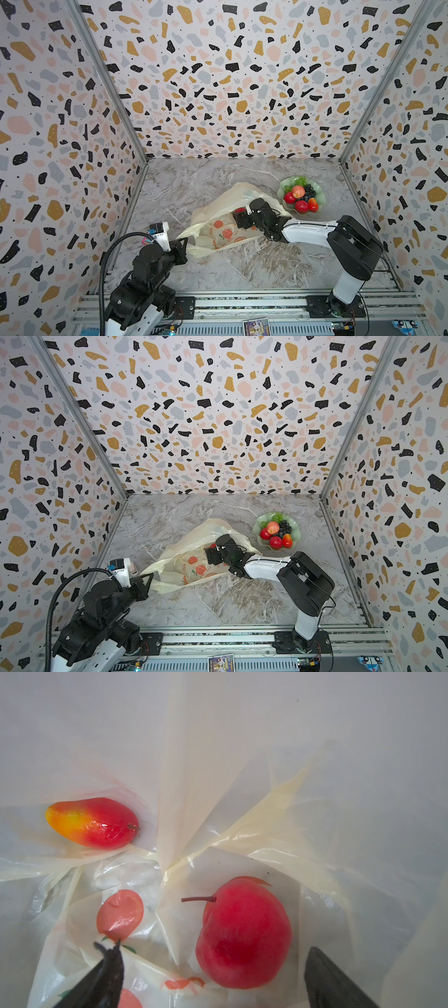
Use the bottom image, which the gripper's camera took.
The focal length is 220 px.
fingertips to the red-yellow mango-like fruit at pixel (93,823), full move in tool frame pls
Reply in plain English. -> 4.1 inches left, 0.6 inches up and 4.1 inches forward to reach the red-yellow mango-like fruit at pixel (93,823).
